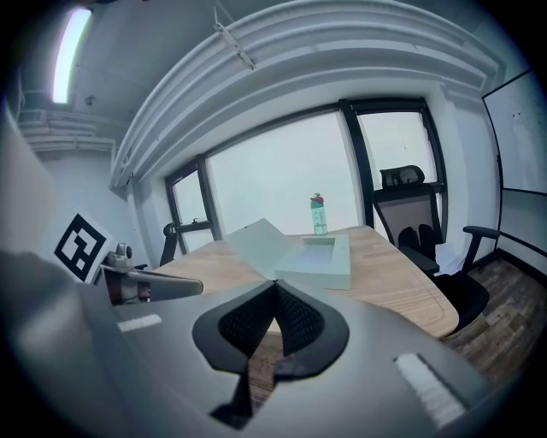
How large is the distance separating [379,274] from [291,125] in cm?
134.3

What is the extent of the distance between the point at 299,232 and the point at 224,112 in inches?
52.89

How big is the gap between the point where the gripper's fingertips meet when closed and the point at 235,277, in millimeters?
484

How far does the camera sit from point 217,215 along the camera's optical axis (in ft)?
5.197

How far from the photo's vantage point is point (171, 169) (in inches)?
61.71

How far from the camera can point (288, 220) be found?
1285mm

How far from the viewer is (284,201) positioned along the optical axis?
126.6 centimetres

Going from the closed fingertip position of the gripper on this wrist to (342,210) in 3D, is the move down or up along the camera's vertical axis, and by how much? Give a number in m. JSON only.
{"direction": "up", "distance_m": 0.112}

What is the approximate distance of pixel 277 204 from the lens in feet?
4.254

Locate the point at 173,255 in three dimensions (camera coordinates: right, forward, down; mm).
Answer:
(-1103, 1160, 423)

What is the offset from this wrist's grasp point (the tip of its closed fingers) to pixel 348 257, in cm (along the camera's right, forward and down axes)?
(24.4, 26.3, 8.0)

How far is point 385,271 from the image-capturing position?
0.322 metres

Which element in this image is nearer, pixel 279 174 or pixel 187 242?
pixel 279 174

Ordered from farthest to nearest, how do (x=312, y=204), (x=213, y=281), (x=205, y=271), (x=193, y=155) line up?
(x=193, y=155)
(x=312, y=204)
(x=205, y=271)
(x=213, y=281)

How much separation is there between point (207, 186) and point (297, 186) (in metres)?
1.117

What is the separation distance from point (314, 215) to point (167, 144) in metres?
1.870

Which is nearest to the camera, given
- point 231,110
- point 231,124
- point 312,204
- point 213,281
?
point 213,281

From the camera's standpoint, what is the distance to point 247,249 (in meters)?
0.531

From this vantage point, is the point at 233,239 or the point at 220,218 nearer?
the point at 233,239

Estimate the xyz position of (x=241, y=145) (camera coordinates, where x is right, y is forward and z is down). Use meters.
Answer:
(-0.371, 1.324, -0.797)

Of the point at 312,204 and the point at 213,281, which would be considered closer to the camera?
the point at 213,281

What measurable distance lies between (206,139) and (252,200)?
32.56 inches

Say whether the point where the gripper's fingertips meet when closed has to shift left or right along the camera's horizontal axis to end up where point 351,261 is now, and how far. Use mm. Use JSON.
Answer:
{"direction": "right", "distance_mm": 308}

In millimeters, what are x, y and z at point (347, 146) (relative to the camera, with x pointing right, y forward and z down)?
(650, 976, -622)

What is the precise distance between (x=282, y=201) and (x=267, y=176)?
0.296m

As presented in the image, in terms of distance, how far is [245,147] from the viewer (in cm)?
131.1

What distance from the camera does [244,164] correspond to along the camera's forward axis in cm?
134.8
